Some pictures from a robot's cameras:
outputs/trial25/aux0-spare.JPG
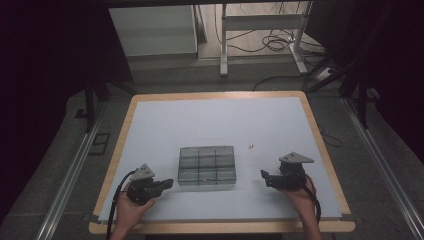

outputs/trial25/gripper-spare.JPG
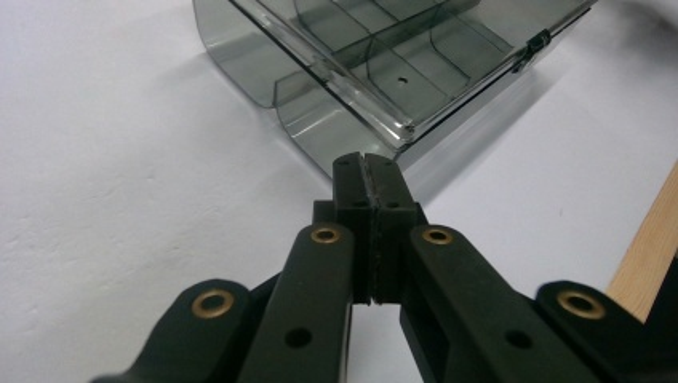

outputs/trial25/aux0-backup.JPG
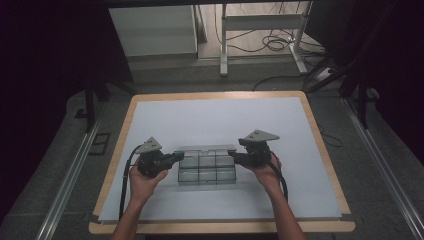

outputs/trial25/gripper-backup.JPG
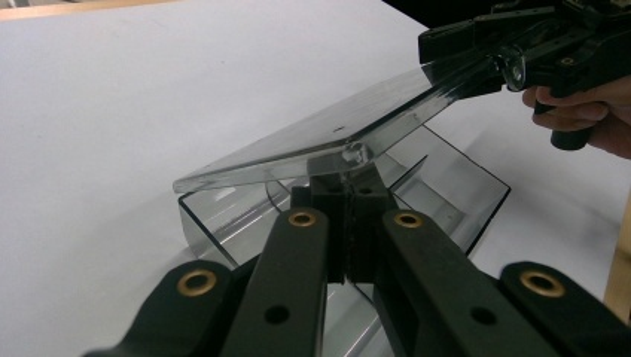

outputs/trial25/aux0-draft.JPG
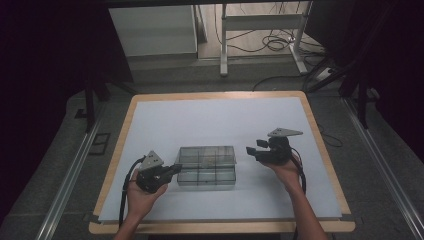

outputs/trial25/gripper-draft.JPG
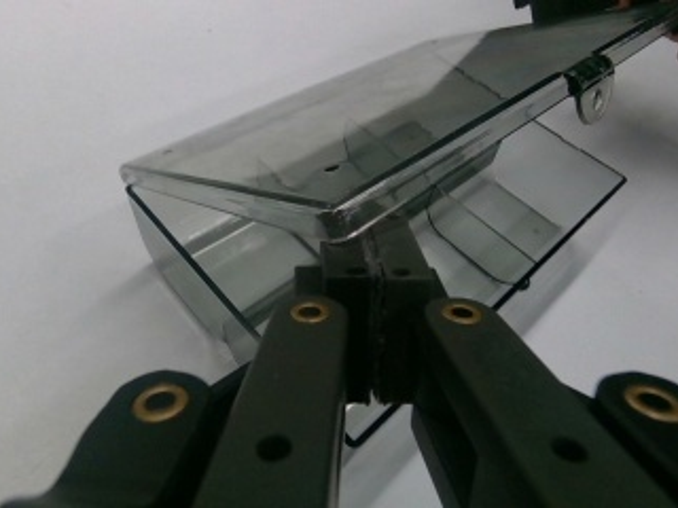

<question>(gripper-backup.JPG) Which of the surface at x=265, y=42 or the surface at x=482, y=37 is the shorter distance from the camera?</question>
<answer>surface at x=482, y=37</answer>
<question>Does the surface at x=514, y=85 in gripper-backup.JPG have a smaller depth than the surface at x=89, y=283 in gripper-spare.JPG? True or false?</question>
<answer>false</answer>
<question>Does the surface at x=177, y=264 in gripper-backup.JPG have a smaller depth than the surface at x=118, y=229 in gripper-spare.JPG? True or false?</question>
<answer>false</answer>
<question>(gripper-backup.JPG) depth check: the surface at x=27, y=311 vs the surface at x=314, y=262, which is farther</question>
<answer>surface at x=27, y=311</answer>
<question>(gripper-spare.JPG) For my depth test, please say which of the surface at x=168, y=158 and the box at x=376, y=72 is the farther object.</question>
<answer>box at x=376, y=72</answer>
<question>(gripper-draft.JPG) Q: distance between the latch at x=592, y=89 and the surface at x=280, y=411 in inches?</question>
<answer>5</answer>
